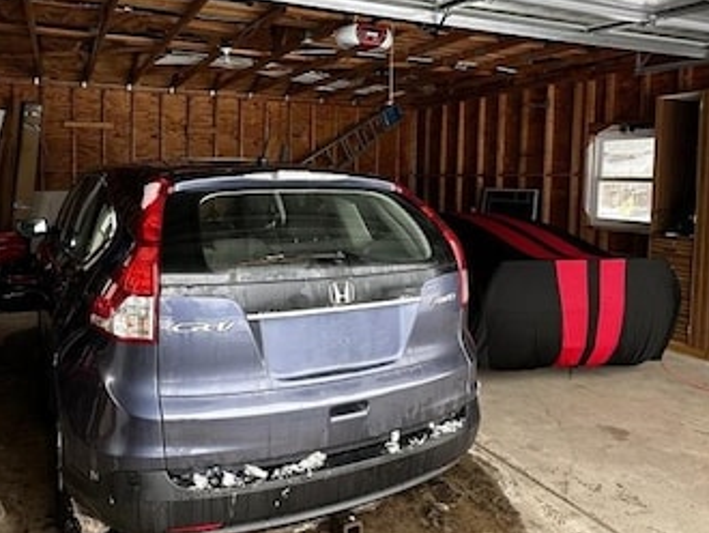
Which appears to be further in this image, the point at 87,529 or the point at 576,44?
the point at 576,44

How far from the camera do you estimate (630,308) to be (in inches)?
183

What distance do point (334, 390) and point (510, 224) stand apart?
338 cm

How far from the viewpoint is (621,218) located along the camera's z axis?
263 inches

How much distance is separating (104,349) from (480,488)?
74.0 inches

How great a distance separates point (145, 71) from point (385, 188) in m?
5.89

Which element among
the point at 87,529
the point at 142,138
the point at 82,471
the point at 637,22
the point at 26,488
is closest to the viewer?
the point at 82,471

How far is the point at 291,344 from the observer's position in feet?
6.09

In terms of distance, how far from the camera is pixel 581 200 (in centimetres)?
715

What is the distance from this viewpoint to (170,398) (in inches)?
66.6

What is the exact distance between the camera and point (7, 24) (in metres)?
4.61

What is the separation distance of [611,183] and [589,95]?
1.09 metres

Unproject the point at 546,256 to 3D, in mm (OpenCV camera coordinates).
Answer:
(1303, -97, 4385)

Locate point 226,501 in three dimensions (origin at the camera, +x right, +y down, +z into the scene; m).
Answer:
(-0.39, 0.68, 1.76)

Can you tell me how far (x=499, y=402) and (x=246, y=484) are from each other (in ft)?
8.30

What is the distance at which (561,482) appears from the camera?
301 centimetres

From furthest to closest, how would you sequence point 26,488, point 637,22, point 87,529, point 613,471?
1. point 637,22
2. point 613,471
3. point 26,488
4. point 87,529

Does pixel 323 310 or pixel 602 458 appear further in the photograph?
pixel 602 458

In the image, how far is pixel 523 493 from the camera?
287 centimetres

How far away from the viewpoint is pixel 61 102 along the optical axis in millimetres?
7538

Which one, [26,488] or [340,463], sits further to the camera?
[26,488]

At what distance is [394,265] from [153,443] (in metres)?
0.97

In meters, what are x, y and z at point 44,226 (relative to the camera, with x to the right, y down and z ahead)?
(-2.15, -0.27, 3.75)
